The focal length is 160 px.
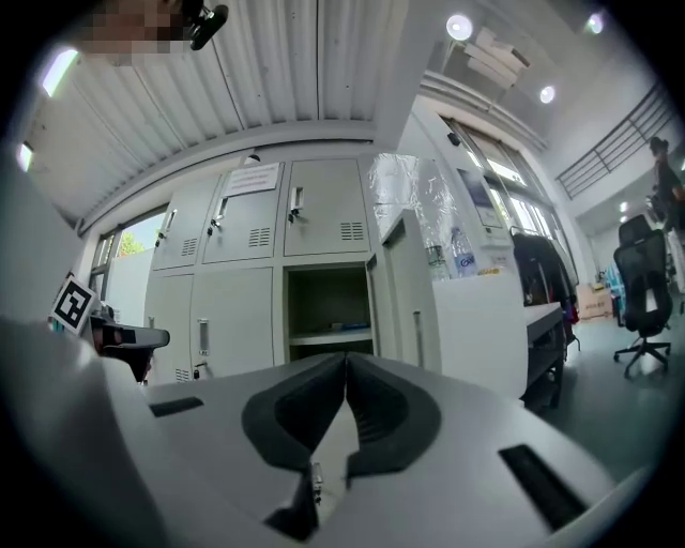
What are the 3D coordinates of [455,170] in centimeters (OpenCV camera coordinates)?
(110.7, -103.4, 127.1)

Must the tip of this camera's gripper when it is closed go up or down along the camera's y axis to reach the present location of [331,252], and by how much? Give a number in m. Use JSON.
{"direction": "up", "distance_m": 0.117}

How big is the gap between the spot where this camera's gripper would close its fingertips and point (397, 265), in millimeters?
217

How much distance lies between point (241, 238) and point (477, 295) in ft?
2.43

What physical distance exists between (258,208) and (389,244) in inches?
18.14

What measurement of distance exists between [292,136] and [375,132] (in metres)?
0.74

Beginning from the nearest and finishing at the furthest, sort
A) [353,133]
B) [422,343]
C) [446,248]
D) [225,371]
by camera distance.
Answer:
[422,343] → [225,371] → [446,248] → [353,133]

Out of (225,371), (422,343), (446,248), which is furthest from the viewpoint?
(446,248)

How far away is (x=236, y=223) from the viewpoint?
47.9 cm

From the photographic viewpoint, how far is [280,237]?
473mm

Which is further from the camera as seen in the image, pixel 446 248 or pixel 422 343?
pixel 446 248

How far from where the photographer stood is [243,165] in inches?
21.83

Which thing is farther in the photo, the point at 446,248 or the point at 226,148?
the point at 226,148

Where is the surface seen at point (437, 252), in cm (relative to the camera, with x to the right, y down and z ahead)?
(29.6, -7.0, 47.4)

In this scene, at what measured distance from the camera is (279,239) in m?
0.47

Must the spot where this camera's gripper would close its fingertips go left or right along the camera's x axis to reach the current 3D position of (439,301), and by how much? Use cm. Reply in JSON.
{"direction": "right", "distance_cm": 24.8}

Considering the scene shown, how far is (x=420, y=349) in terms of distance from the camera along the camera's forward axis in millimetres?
210

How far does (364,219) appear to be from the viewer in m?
0.51

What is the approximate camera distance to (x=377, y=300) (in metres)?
0.43

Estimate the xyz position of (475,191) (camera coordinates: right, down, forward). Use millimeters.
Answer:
(1271, -805, 1215)

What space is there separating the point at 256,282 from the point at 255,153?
1.49 metres

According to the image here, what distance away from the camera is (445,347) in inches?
13.56

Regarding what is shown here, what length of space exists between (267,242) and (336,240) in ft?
0.71

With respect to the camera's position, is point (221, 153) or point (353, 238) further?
point (221, 153)

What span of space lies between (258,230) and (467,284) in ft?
2.13

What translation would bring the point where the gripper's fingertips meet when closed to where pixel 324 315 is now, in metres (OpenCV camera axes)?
(-0.083, 0.133, 0.604)

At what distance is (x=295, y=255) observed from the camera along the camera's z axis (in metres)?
0.46
